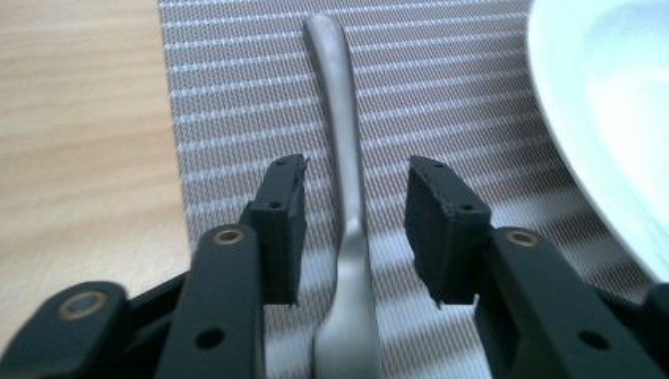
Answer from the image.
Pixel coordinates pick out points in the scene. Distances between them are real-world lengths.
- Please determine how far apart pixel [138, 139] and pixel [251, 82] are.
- 5.0 cm.
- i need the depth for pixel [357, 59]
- 15.8 cm.
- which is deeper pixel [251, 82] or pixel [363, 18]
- Pixel [363, 18].
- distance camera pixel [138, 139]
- 12.7 cm.
